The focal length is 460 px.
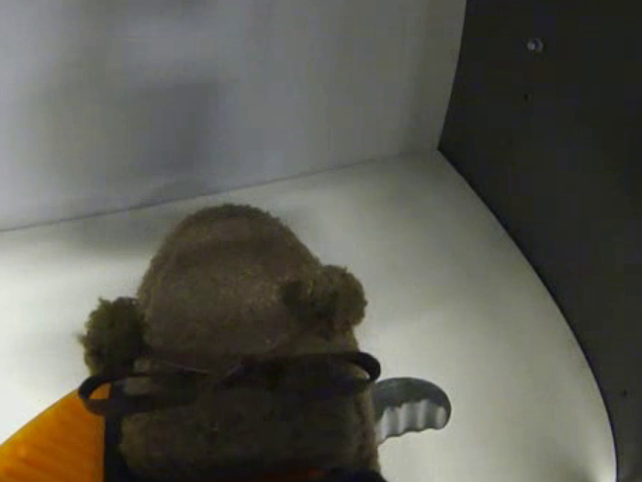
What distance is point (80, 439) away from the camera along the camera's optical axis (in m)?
0.09

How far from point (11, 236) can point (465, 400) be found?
0.27 metres

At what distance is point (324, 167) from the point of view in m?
0.28

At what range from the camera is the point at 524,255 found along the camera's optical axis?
0.25m

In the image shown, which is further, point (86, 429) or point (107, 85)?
point (107, 85)

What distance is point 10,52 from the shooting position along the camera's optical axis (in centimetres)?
14.4

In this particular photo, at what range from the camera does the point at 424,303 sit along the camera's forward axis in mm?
225

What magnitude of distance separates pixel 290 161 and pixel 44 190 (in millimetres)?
142

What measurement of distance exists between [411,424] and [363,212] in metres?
0.13

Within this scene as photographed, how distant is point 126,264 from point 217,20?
147mm

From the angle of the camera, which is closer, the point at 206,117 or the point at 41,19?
the point at 41,19

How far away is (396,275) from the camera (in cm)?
23.5

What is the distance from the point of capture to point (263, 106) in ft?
0.73

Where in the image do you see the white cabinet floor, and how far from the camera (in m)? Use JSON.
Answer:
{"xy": [480, 317], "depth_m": 0.220}

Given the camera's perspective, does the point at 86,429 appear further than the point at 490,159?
No

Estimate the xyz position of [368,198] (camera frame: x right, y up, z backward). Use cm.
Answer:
(2.8, 2.7, -26.9)

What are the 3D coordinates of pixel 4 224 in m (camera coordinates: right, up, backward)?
(-0.183, 0.007, -0.225)

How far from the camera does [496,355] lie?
206 millimetres
